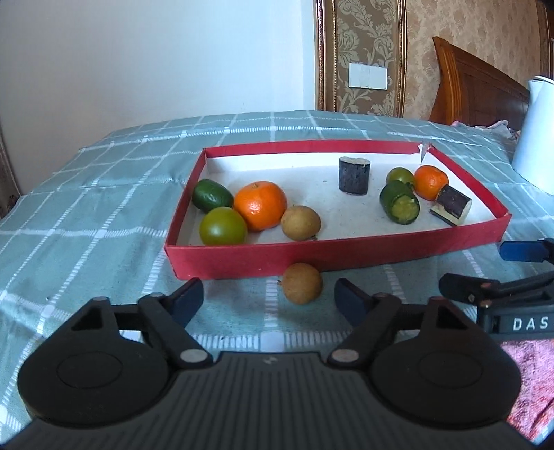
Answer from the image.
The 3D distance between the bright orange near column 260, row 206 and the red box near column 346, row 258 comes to 8 cm.
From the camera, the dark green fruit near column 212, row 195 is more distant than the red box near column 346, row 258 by 6 cm.
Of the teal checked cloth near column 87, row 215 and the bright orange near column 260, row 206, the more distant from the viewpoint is the teal checked cloth.
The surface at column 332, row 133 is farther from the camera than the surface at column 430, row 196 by 21 cm.
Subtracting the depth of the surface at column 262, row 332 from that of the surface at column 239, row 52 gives 58 cm.
